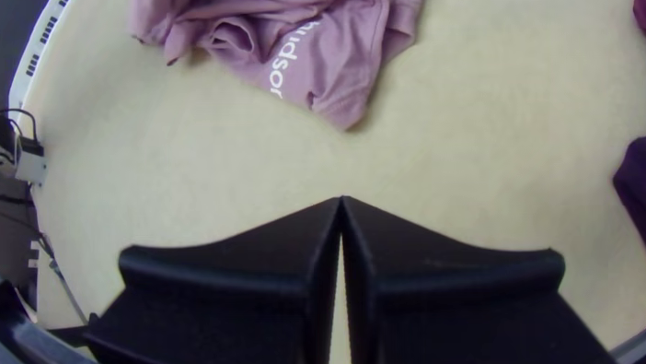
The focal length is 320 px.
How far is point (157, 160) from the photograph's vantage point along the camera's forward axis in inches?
11.26

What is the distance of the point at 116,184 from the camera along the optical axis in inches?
12.25

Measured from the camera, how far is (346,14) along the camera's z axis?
0.206 m

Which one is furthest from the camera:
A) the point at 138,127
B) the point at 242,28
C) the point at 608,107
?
the point at 138,127

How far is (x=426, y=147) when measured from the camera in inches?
7.86

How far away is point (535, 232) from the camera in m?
0.169

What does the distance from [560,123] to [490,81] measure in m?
0.059

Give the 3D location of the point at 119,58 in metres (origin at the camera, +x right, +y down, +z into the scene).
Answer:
(-0.283, -0.152, 0.342)

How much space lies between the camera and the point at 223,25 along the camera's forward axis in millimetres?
247

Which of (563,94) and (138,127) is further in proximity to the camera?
(138,127)

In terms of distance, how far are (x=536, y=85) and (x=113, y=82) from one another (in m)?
0.464

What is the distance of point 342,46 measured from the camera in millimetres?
201

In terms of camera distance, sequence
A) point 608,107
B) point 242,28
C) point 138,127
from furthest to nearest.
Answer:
point 138,127, point 242,28, point 608,107

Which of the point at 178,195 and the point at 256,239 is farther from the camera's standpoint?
the point at 178,195

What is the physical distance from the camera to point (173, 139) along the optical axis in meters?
0.281

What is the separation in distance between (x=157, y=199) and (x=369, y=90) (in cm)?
22.3

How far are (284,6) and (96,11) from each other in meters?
0.463

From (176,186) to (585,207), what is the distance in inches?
12.96

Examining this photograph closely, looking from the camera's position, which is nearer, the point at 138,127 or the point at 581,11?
the point at 581,11

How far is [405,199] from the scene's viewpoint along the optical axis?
202 mm

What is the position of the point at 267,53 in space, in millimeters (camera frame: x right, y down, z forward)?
(-46, -102, 238)

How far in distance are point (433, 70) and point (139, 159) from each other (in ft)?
0.973

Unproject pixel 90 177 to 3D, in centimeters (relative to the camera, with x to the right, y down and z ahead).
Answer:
(-30.7, 1.1, 33.6)
